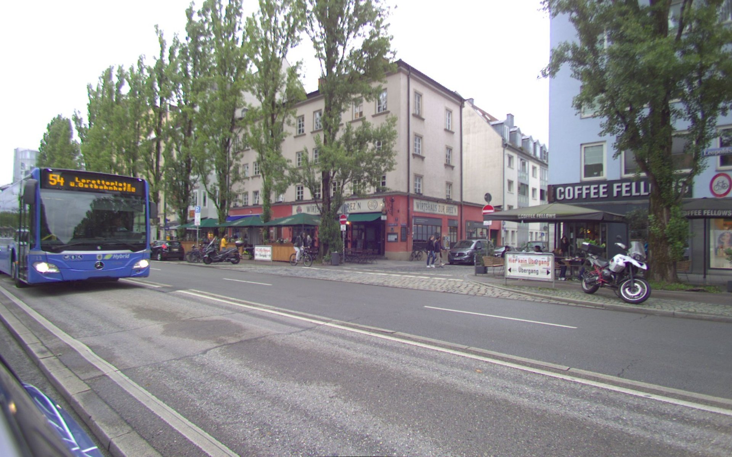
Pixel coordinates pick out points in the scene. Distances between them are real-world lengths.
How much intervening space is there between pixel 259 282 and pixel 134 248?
4.36 meters

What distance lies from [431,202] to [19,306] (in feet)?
85.0

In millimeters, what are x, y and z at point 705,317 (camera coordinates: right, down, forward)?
(6794, 1728, 7481)

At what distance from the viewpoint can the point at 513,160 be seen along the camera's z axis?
43.4 meters

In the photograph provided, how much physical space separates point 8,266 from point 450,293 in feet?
40.2

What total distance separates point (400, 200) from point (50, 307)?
21.5 meters

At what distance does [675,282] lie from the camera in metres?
12.0

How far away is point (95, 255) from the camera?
31.6ft

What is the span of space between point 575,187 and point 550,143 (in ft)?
8.72

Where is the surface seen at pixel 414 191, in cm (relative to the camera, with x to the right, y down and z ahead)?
(403, -257, 2840)

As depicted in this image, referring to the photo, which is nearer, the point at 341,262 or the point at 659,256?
the point at 659,256

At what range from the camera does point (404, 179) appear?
27277 millimetres

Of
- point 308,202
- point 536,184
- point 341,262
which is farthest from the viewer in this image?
point 536,184

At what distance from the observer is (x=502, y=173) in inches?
1605

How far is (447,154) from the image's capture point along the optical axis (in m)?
32.3

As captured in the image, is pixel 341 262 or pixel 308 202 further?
pixel 308 202

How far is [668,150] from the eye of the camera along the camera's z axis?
40.6 feet

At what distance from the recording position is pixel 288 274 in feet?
55.9

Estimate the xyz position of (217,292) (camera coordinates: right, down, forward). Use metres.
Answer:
(-3.86, 1.71, 10.25)

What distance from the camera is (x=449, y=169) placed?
32.3 meters

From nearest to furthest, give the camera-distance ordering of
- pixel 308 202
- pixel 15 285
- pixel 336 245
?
pixel 15 285, pixel 336 245, pixel 308 202

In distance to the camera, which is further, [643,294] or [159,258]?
[159,258]

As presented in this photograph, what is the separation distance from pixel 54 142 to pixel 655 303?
91316mm
